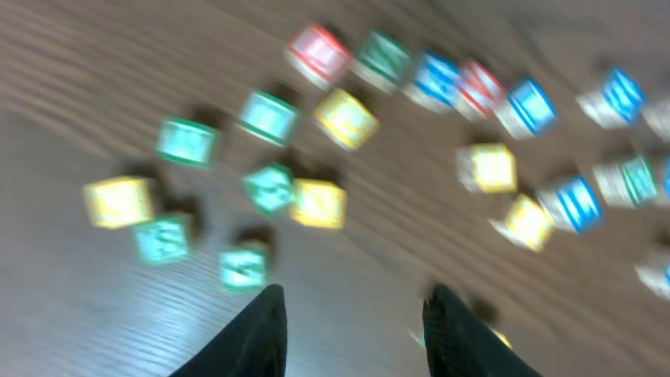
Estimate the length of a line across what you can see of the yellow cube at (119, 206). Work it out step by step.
Actual span ≈ 3.4 cm
Opposite edges: (113, 178), (124, 225)
Apparent span = √((124 - 113)² + (225 - 178)²) = 48 px
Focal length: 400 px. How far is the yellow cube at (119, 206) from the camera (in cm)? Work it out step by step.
Distance = focal length · actual span / apparent span = 400 · 3.4 / 48 = 28.3 cm
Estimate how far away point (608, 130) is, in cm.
36.7
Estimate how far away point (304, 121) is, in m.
0.32
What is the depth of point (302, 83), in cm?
32.2
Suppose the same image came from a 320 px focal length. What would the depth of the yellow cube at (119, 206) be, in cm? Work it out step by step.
Distance = focal length · actual span / apparent span = 320 · 3.4 / 48 = 22.7 cm
